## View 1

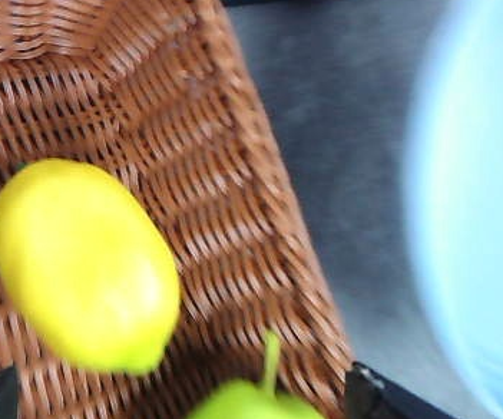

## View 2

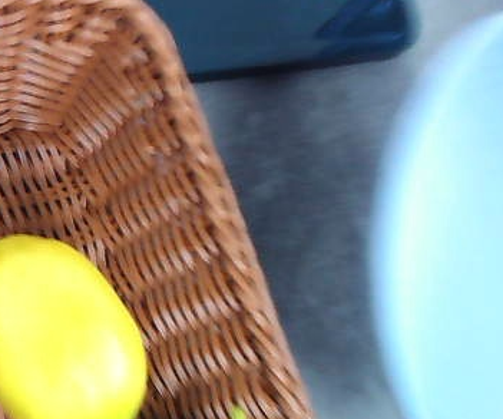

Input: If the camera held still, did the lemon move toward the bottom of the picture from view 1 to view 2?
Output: yes
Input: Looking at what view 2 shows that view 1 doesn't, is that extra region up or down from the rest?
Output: up
